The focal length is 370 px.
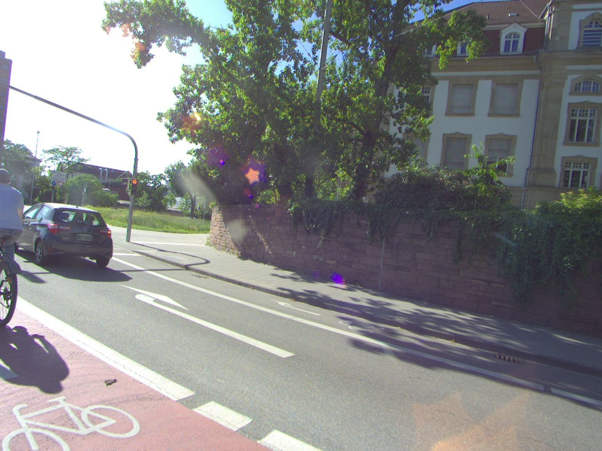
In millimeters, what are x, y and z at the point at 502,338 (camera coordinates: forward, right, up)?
(7481, 3939, -2133)

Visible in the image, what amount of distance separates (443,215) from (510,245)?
1.74 metres

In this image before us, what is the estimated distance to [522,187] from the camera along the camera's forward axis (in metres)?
28.4

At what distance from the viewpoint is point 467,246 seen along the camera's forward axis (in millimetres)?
9930

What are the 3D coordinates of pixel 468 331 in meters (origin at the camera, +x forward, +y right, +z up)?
(7.67, 3.36, -2.06)

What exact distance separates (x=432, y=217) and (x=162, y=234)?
71.2 ft

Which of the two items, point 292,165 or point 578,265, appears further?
point 292,165

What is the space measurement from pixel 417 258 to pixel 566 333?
3.67 metres

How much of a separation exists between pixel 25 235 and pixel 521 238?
9824 mm

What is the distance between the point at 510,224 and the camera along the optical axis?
30.7ft

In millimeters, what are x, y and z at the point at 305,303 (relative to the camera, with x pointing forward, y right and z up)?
(9045, 102, -1825)

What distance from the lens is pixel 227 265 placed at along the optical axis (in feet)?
44.7

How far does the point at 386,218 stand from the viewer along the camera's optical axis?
11.3m

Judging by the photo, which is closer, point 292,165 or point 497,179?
point 497,179

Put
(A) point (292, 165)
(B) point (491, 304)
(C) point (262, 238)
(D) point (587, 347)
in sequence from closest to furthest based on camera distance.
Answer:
1. (D) point (587, 347)
2. (B) point (491, 304)
3. (A) point (292, 165)
4. (C) point (262, 238)

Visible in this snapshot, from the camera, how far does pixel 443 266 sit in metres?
10.3

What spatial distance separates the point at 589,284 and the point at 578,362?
2.86 meters

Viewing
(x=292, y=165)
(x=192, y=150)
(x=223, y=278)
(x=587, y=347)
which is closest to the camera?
(x=587, y=347)

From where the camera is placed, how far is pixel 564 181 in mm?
27189

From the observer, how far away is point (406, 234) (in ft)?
36.0

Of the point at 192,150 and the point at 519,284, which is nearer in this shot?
the point at 519,284

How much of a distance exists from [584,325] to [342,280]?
6.13m

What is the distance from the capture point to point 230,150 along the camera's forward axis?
17.5 m
